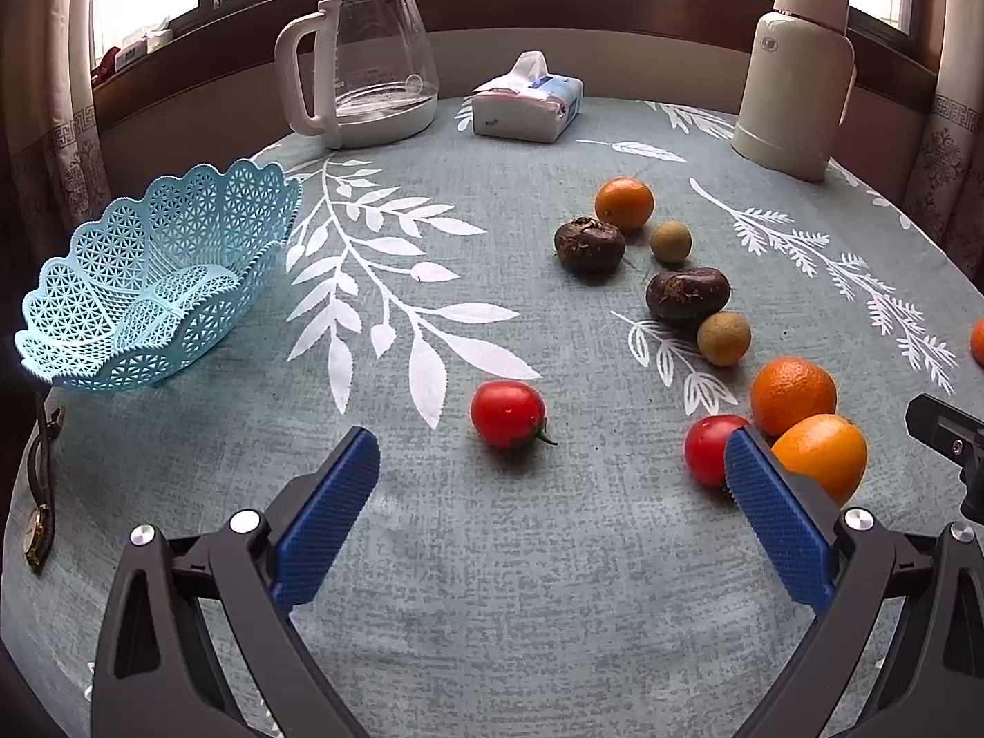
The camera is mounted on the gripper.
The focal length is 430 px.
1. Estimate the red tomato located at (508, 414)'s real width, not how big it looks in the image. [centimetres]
Looks like 2.7 cm.
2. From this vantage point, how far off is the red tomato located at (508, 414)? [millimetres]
Somewhere near 147 mm.
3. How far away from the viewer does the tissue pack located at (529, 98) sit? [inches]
Its depth is about 15.2 in.
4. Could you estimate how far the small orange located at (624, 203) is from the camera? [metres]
0.269 m, roughly.
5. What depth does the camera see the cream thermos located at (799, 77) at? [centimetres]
It's about 34.4 cm away.
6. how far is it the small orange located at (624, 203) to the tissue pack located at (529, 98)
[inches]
They're about 7.7 in apart.
